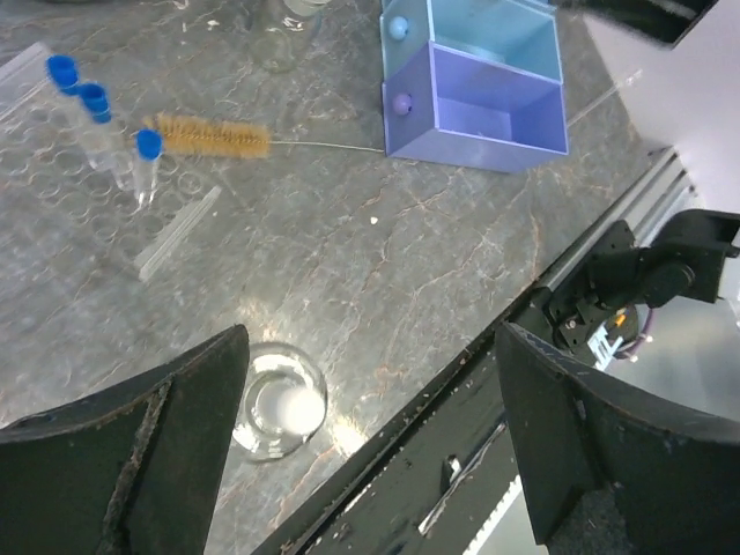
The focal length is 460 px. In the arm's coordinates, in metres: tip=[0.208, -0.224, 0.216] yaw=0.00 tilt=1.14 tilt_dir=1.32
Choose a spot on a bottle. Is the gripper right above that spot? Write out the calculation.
Bottle: at (286, 23)
Where the gripper would land: (236, 353)
Error right in the image ≈ 0.010 m
Error up in the image ≈ 0.238 m
Image right, in the arm's axes = (cos(yaw), sin(yaw)) = (cos(0.00), sin(0.00)) = (1.000, 0.000)
Image up, in the arm's axes = (-sin(yaw), cos(yaw)) = (0.000, 1.000)
Move = error right · image right + error up · image up = 0.010 · (1.000, 0.000) + 0.238 · (0.000, 1.000) = (0.010, 0.238) m
Goal = tip + move = (0.208, -0.224) + (0.010, 0.238) = (0.218, 0.014) m
Distance to move = √(0.010² + 0.238²) = 0.238 m
Lined up (within 0.02 m)? 0.238 ≥ 0.02, so no
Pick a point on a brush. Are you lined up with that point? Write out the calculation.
Brush: at (186, 133)
Where the gripper would land: (236, 353)
Error right in the image ≈ -0.048 m
Error up in the image ≈ 0.150 m
Image right, in the arm's axes = (cos(yaw), sin(yaw)) = (cos(0.00), sin(0.00)) = (1.000, 0.000)
Image up, in the arm's axes = (-sin(yaw), cos(yaw)) = (0.000, 1.000)
Move = error right · image right + error up · image up = -0.048 · (1.000, 0.000) + 0.150 · (0.000, 1.000) = (-0.048, 0.150) m
Goal = tip + move = (0.208, -0.224) + (-0.048, 0.150) = (0.160, -0.074) m
Distance to move = √((-0.048)² + 0.150²) = 0.157 m
Lined up (within 0.02 m)? 0.157 ≥ 0.02, so no
